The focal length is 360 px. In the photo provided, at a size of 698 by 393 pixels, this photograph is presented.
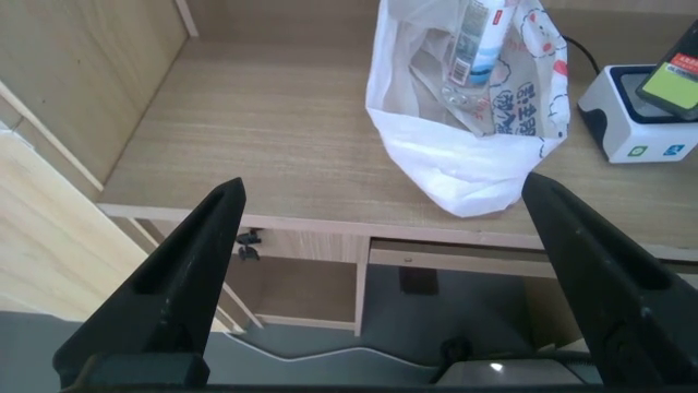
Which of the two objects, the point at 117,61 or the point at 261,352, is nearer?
the point at 117,61

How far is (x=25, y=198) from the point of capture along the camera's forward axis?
42.0 centimetres

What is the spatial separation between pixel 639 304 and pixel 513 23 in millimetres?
497

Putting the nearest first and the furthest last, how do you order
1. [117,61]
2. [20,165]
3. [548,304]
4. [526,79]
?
[20,165] → [117,61] → [526,79] → [548,304]

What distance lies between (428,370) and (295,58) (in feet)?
2.688

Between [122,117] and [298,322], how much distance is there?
27.24 inches

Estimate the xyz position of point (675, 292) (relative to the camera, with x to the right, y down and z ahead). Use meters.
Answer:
(0.071, 0.018, 0.078)

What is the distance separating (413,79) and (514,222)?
0.803ft

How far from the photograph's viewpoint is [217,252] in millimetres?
107

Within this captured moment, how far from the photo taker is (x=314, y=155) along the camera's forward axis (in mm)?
443

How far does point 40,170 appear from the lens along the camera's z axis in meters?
0.367

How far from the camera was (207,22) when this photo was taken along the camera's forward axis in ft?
1.940

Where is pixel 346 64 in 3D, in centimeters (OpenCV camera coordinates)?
(0.2, -21.0, 54.0)

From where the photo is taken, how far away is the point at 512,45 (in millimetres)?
493

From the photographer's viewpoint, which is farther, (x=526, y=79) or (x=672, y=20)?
(x=672, y=20)

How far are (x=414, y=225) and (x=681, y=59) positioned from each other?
323 mm

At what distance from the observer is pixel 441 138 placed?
0.354 m

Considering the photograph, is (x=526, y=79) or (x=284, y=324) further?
(x=284, y=324)

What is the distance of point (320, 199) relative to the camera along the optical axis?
40.9cm

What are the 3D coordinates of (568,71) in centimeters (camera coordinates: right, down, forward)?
(33.6, -20.3, 54.0)

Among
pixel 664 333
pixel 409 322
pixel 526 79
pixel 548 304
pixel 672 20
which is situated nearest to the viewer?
pixel 664 333

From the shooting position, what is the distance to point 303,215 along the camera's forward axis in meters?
0.397

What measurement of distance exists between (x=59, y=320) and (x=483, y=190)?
1185mm
